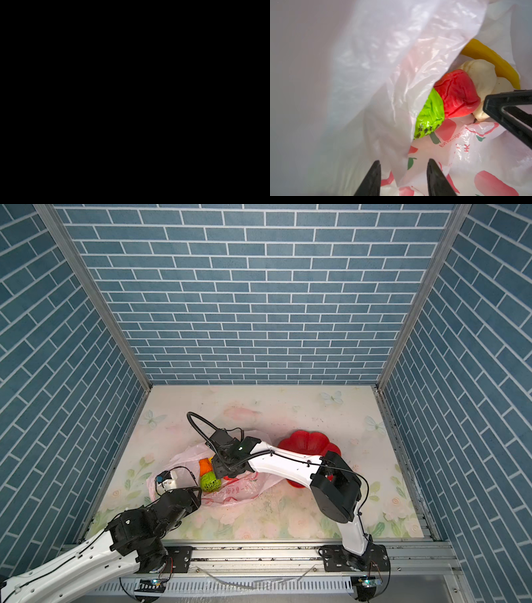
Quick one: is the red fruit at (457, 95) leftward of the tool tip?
no
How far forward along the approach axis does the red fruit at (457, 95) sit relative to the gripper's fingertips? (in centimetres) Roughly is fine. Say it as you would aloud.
nine centimetres
